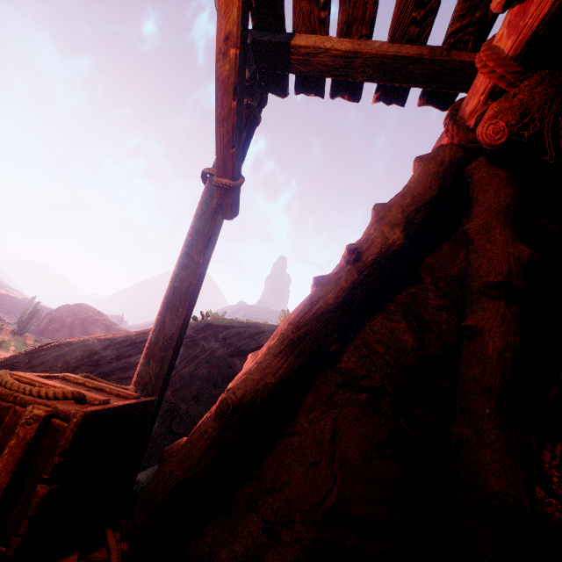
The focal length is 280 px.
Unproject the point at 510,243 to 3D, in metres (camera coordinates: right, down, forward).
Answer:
(1.72, -0.28, 2.11)

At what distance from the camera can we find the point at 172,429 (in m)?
3.39

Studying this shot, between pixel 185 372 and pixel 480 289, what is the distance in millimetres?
3847

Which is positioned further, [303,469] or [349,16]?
[349,16]

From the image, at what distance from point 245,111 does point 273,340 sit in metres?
2.50

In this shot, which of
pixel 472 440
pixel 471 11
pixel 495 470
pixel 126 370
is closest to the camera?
pixel 495 470

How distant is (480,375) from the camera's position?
1837mm

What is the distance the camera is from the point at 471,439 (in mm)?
1751

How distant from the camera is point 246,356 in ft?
15.0

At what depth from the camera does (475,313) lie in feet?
6.79

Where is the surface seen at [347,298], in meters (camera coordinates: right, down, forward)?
(0.52, 0.13, 2.18)

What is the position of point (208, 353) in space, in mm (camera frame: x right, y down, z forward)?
(-1204, 1204, 4672)

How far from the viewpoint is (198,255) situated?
262 centimetres

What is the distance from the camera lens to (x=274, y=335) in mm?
2188

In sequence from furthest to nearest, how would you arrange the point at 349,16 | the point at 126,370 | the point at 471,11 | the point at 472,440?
the point at 126,370, the point at 349,16, the point at 471,11, the point at 472,440

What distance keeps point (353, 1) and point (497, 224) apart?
2.18 m

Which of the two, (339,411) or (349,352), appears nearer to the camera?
(339,411)

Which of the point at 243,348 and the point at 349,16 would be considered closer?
the point at 349,16

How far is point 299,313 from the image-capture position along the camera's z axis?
2.13 metres

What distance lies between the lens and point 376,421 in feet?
6.66

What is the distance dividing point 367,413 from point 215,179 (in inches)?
93.6

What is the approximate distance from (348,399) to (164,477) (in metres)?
1.36

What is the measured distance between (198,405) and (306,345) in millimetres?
2362
